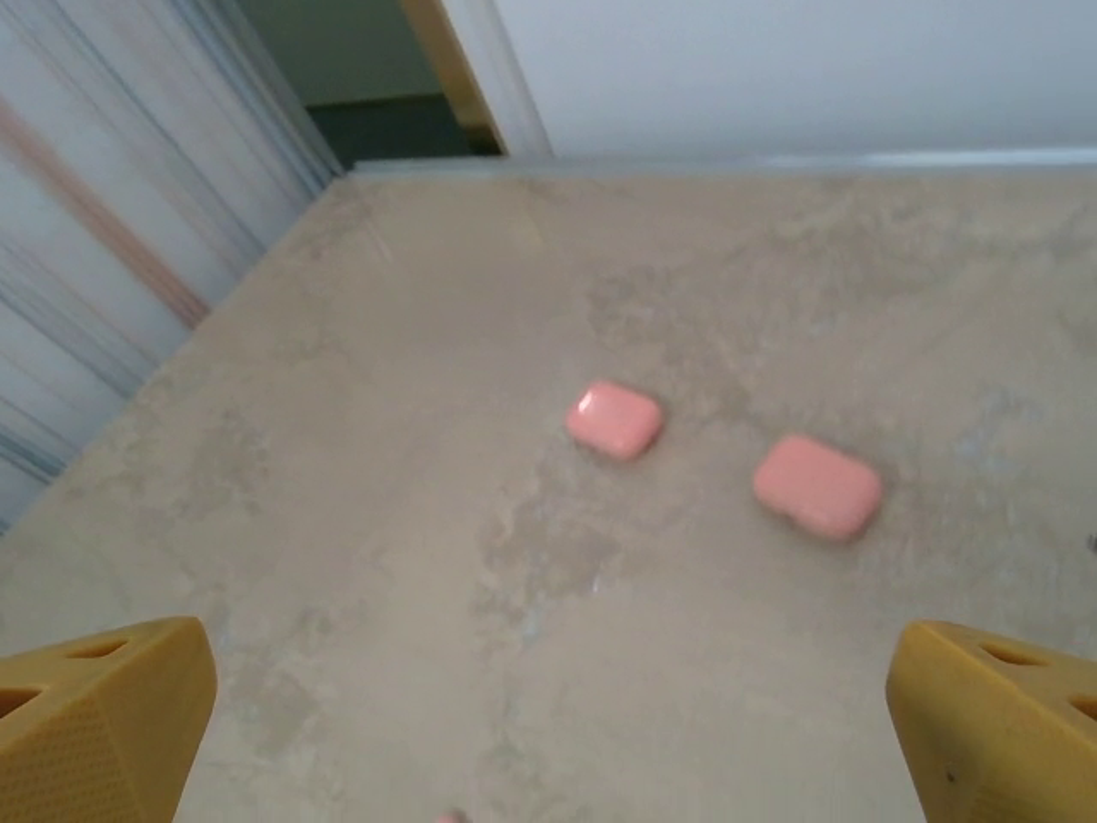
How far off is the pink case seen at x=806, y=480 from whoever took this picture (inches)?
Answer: That's 13.6 inches.
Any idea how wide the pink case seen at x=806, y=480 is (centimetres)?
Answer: 5.9 centimetres or so.
